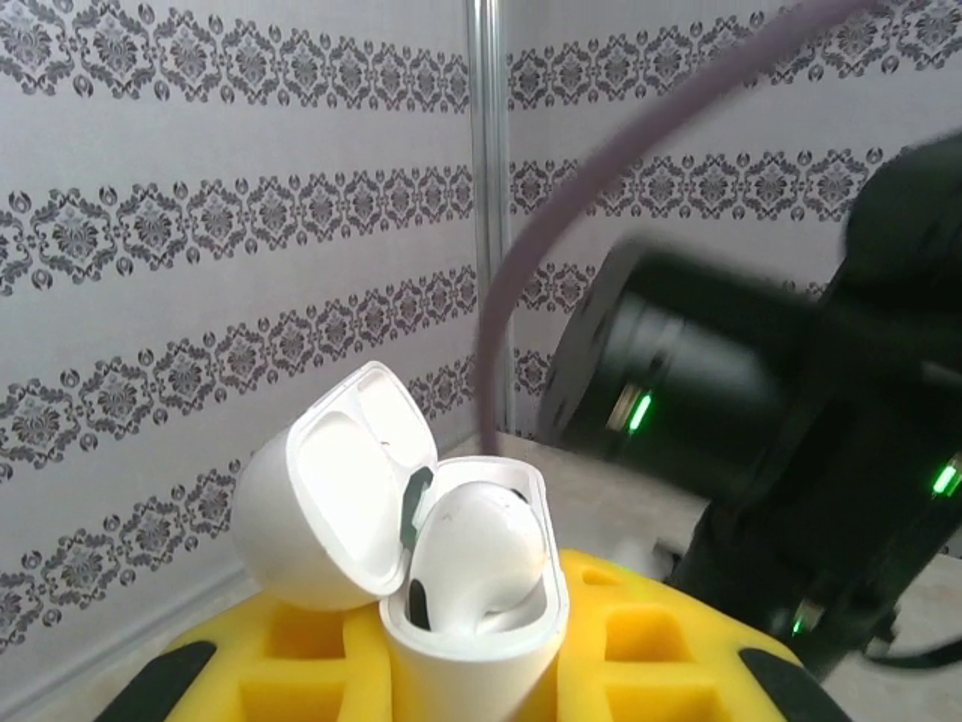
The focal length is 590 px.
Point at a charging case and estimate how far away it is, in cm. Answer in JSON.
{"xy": [319, 497], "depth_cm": 6.0}
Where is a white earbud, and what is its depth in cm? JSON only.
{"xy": [478, 557], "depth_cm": 6.3}
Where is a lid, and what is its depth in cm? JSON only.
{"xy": [363, 442], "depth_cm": 7.8}
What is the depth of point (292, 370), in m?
0.631
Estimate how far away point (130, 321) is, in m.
0.492
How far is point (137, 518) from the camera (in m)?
0.522
